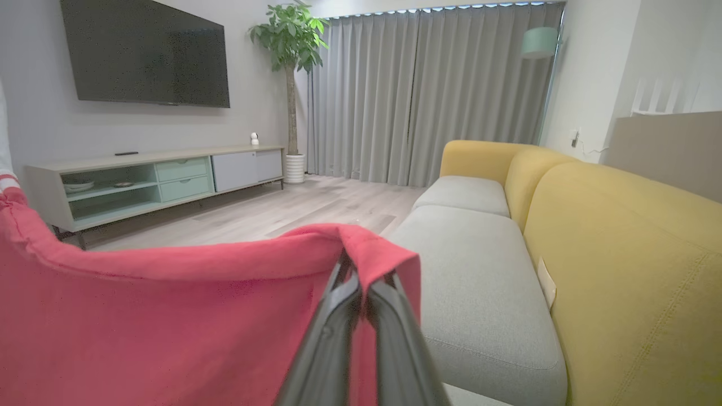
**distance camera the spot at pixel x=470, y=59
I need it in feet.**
10 ft

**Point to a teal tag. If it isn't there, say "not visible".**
not visible

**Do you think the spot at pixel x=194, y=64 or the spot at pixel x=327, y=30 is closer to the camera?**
the spot at pixel x=194, y=64

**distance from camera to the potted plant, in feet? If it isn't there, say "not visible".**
9 ft

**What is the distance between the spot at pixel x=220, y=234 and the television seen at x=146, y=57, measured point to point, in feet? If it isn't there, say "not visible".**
5 ft

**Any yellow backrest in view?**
yep

